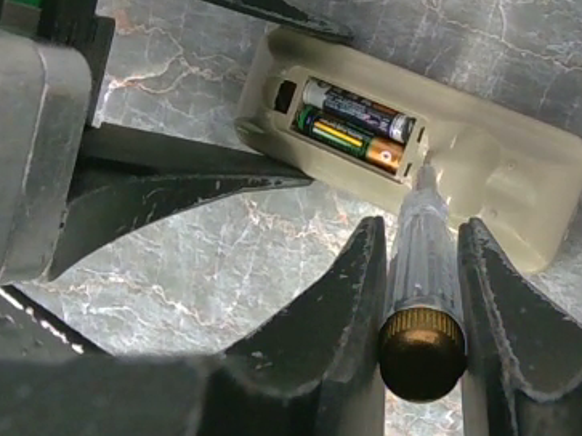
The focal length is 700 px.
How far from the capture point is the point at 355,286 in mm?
104

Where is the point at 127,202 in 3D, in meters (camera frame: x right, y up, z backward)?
(-0.043, 0.005, -0.203)

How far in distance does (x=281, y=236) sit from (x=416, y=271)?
0.549 feet

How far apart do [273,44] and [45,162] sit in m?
0.150

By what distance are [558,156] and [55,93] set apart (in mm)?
153

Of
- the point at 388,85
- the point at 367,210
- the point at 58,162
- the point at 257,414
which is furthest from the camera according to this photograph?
the point at 367,210

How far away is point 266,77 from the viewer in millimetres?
260

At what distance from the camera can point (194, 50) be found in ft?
0.981

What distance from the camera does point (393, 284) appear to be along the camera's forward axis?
118 mm

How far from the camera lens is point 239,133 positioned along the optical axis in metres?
0.270

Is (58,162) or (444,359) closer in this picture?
(444,359)

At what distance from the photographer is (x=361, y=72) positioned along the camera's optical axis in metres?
0.240

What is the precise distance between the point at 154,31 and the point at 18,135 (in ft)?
0.673

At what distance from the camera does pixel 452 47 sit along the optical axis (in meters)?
0.242

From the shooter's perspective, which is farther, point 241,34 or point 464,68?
point 241,34

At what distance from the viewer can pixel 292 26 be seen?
230 millimetres

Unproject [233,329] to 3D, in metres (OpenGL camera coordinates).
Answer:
(-0.022, -0.045, -0.299)

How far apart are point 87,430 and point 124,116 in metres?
0.296

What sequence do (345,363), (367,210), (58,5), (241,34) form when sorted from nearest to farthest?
1. (345,363)
2. (58,5)
3. (367,210)
4. (241,34)

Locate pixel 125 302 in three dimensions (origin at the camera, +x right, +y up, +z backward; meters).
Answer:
(-0.069, -0.036, -0.326)

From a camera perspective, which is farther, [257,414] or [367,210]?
[367,210]

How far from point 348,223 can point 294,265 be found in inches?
1.16

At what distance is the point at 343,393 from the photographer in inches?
2.48
